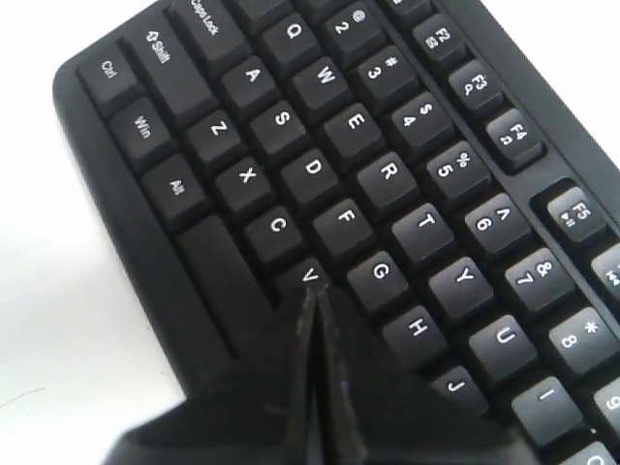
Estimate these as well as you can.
Measured from the camera, the keyboard at (387, 173) is 145 millimetres away.
In the eye-in-hand camera, the up/down gap between the gripper's aim and the keyboard at (387, 173) is 34 millimetres up.
